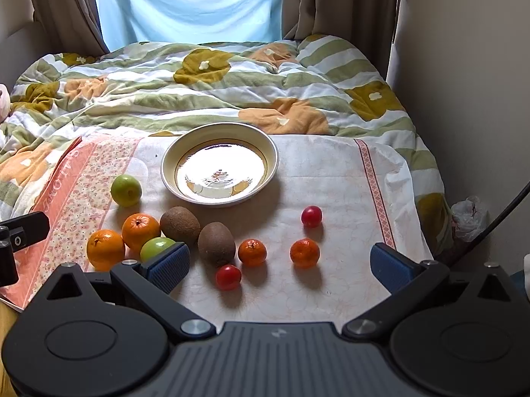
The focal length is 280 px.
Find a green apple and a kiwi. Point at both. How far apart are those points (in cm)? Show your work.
Green apple: pixel (125, 190), depth ≈ 40.9 cm
Kiwi: pixel (215, 242), depth ≈ 35.9 cm
Difference across the image ≈ 17.6 cm
Depth difference = 40.9 - 35.9 = 5.0 cm
Straight-line distance = sqrt(difference across the image^2 + depth difference^2) = sqrt(17.6^2 + 5.0^2) = 18.3 cm
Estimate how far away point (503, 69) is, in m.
0.608
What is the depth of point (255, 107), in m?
0.970
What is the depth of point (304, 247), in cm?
36.0
